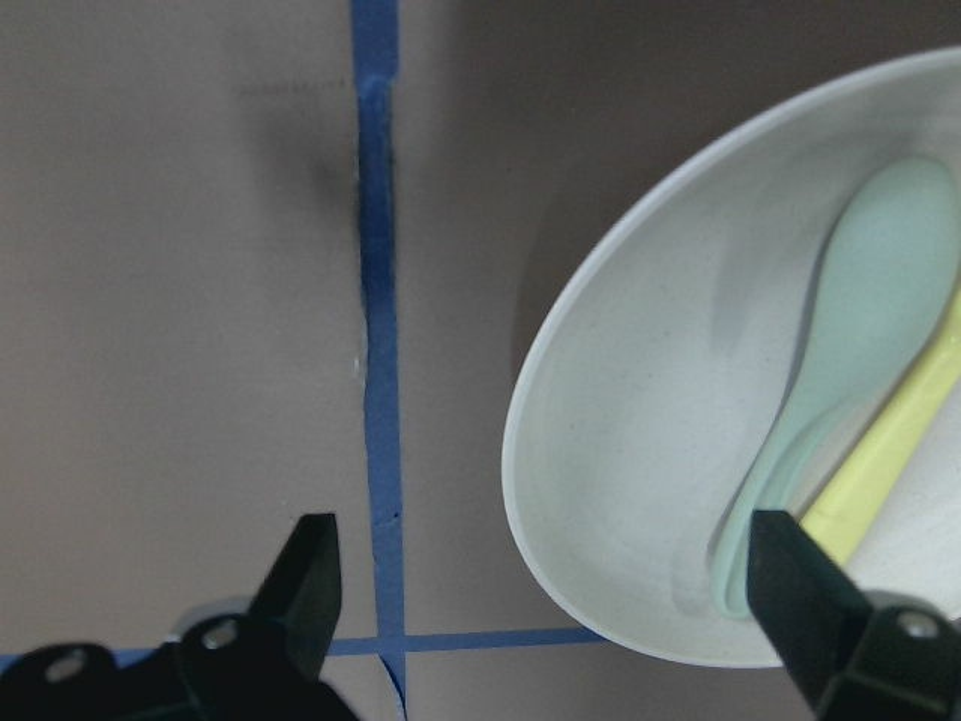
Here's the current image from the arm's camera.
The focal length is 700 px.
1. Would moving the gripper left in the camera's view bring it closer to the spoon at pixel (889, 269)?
no
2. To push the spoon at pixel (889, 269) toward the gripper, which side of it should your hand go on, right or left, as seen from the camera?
right
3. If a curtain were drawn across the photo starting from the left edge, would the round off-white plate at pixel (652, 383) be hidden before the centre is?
no
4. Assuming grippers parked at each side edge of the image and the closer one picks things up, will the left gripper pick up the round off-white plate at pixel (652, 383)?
no
